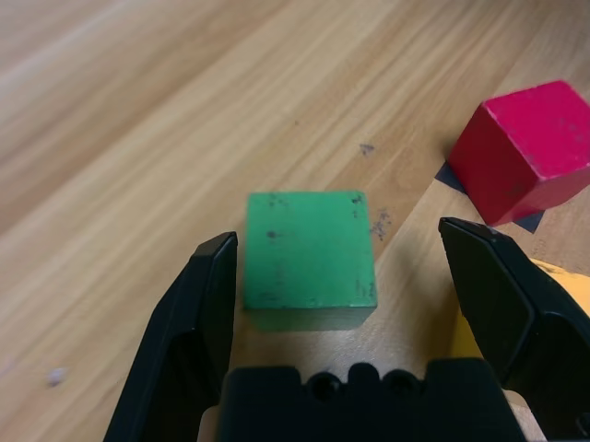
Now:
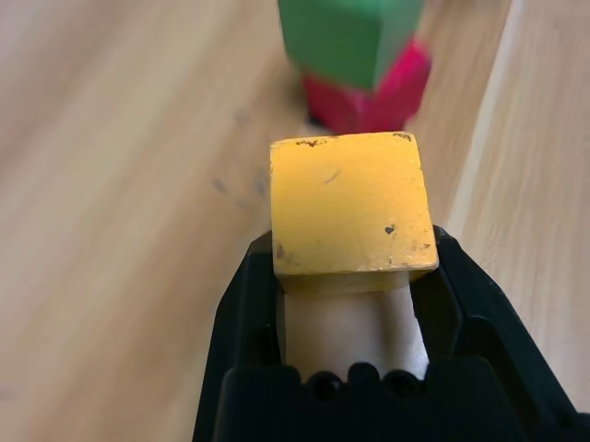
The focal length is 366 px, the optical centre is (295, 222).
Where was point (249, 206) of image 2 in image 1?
hidden
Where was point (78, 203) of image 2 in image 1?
[178, 204]
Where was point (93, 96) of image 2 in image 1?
[213, 98]
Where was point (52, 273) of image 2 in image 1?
[136, 274]
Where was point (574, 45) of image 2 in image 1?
out of view
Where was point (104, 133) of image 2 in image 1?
[217, 138]
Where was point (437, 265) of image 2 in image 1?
on the gripper
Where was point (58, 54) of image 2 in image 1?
[185, 48]
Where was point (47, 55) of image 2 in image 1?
[174, 46]
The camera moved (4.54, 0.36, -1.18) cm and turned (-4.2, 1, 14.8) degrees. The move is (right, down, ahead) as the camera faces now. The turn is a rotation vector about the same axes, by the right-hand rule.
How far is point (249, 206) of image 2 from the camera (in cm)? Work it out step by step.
Same point in image 1: hidden, so can't triangulate
Depth by eye ≈ 16.2 cm
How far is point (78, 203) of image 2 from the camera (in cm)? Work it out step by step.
Same point in image 1: (178, 204)
Lens distortion: small
Without the rotation = (178, 204) rotated by (4.2, -1, -14.8) degrees = (166, 209)
Disparity in x = 166 - 78 = 88 px
Pixels from centre = 166 - 295 = -129 px
Depth = (focal length × move right - pixels from centre × move ahead) / disparity = (366 × 4.54 - (-129) × (-1.18)) / 88 = (1661.64 - 152.22) / 88 = 1509.42 / 88 = 17.2 cm
